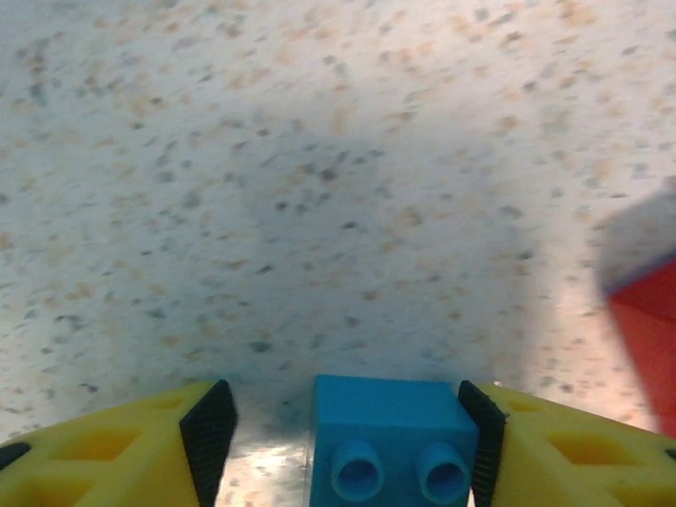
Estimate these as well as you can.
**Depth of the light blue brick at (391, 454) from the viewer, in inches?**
3.1 in

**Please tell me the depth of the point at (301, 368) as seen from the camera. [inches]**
3.7 in

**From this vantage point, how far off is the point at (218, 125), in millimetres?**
84 mm

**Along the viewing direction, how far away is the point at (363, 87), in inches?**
3.4 in

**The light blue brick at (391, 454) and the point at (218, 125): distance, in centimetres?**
7.4 cm

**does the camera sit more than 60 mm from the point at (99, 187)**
yep

